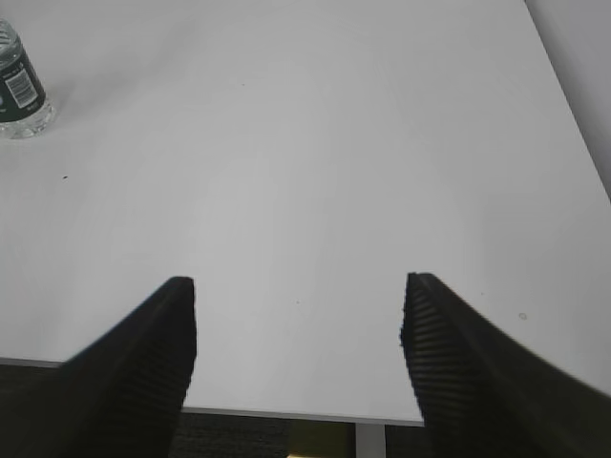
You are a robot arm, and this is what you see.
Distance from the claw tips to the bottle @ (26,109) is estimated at 41.6 centimeters.
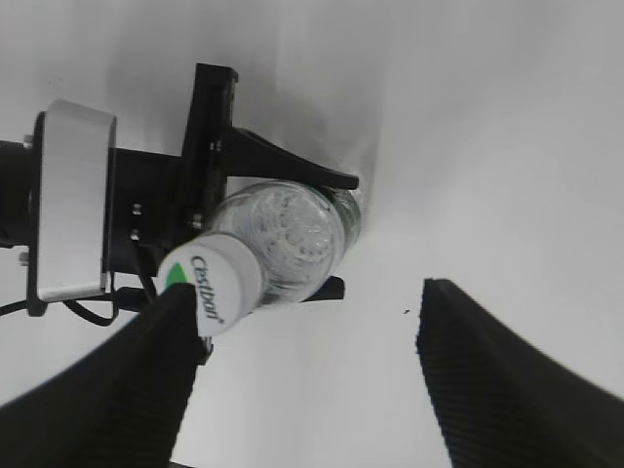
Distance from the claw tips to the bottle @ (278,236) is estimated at 10.0 centimeters.
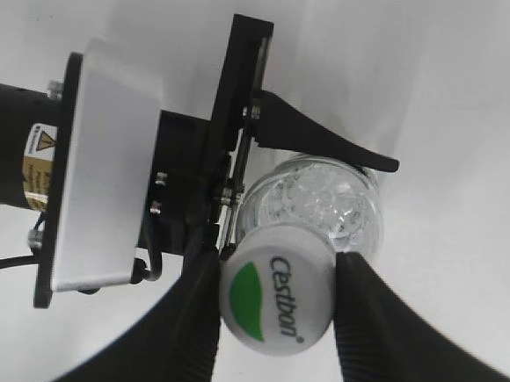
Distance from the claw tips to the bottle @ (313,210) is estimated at 6.6 centimeters.
